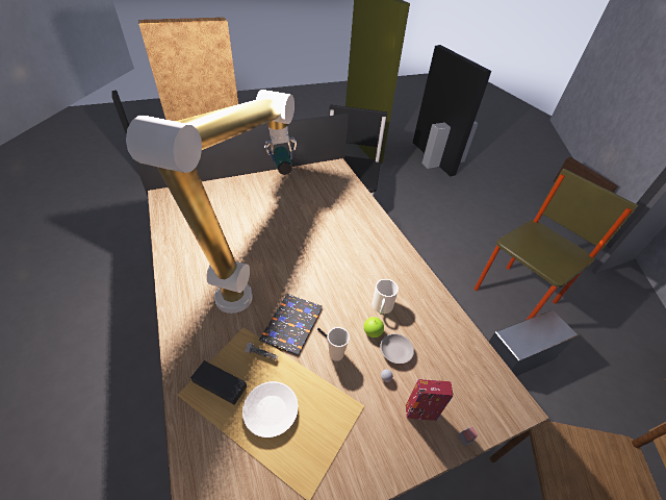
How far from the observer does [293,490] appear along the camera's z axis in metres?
0.940

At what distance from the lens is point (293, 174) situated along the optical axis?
200.6cm

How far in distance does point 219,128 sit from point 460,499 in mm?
1830

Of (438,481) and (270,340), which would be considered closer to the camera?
(270,340)

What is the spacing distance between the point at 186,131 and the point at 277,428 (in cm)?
83.2

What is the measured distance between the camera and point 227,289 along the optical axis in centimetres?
124.7

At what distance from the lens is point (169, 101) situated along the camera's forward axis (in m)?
1.966

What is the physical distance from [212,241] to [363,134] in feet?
6.321

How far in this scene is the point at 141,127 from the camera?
0.749 metres

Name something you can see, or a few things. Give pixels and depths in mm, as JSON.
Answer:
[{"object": "box", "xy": [429, 399], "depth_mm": 985}, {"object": "book", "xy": [291, 324], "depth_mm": 1288}, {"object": "bowl", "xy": [396, 348], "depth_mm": 1252}, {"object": "cup", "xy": [337, 340], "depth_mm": 1212}]

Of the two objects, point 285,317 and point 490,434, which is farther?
point 285,317

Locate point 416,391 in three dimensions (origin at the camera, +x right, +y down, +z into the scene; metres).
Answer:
(0.234, 0.395, 0.995)

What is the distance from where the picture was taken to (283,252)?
5.126ft

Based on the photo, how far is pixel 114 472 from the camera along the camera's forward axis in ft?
5.311

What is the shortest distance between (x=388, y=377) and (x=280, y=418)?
1.171ft

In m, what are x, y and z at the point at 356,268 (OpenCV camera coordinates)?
(0.100, 0.078, 1.520)

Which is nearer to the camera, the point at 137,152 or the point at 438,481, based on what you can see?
the point at 137,152

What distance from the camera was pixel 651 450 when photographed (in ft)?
5.955
